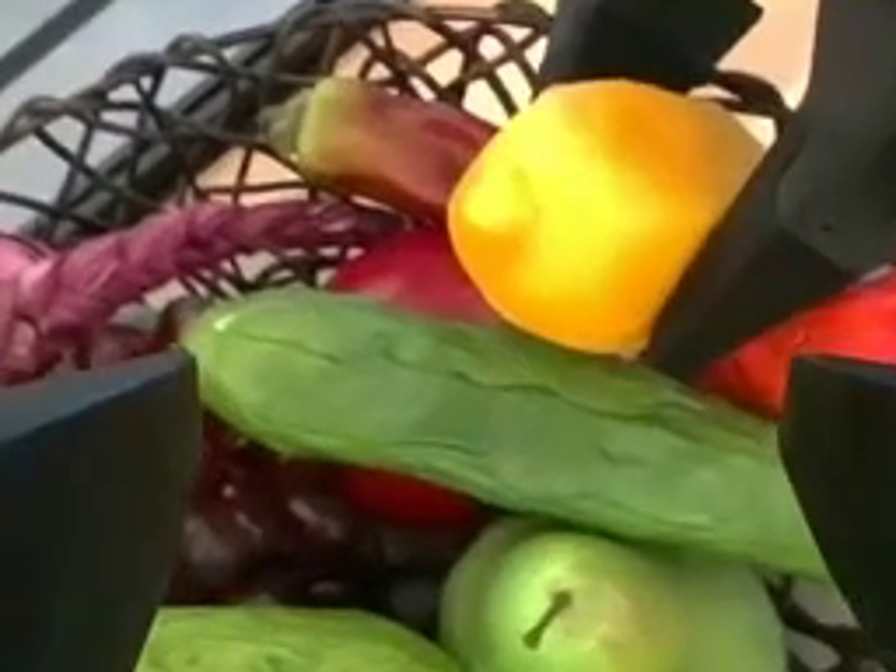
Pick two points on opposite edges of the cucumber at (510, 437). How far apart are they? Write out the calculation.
Actual size ≈ 3.4 cm
Edges: (493, 505), (535, 342)
Apparent size = sqrt((535 - 493)^2 + (505 - 342)^2) = 168 px
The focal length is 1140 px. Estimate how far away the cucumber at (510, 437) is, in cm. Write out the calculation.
Distance from the camera = focal length * actual size / apparent size = 1140 * 3.4 / 168 = 23.1 cm
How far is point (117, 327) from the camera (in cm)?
28.3
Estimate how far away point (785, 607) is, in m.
0.276
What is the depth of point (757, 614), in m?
0.241
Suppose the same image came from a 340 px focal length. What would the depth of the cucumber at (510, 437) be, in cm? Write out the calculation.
Distance from the camera = focal length * actual size / apparent size = 340 * 3.4 / 168 = 6.9 cm
